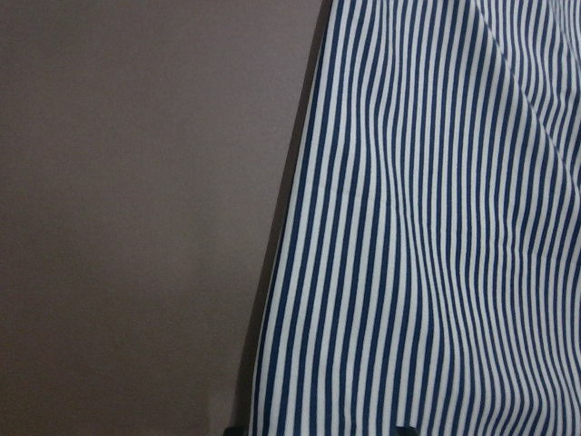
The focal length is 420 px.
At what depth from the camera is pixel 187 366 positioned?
0.174 meters

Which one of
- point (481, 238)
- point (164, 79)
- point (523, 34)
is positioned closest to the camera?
point (164, 79)

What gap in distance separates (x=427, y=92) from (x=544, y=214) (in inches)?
4.01

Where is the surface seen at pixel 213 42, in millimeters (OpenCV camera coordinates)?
(-37, -86, 203)

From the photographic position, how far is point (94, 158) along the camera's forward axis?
0.175 m

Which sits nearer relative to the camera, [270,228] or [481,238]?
[270,228]

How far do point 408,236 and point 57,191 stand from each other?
161 millimetres

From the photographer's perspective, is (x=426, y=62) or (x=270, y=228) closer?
(x=270, y=228)

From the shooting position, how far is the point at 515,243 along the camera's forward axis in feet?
0.805

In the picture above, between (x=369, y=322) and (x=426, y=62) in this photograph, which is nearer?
(x=369, y=322)

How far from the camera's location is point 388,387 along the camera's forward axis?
7.79 inches

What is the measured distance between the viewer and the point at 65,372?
158 mm

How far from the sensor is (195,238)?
18.4 cm

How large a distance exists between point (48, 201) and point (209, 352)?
0.291ft

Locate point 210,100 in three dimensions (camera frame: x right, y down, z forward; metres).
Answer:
(-0.038, -0.056, 0.198)

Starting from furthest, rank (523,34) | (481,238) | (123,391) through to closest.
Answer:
(523,34) → (481,238) → (123,391)

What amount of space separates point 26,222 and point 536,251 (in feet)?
0.860

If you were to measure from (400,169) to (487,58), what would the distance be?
0.099m

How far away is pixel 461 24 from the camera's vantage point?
10.10 inches

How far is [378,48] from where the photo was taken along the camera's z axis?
0.234m

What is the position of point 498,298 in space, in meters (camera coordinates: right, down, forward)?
(0.115, 0.043, 0.234)

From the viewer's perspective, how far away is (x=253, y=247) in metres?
0.192

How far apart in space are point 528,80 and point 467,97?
5.5 centimetres
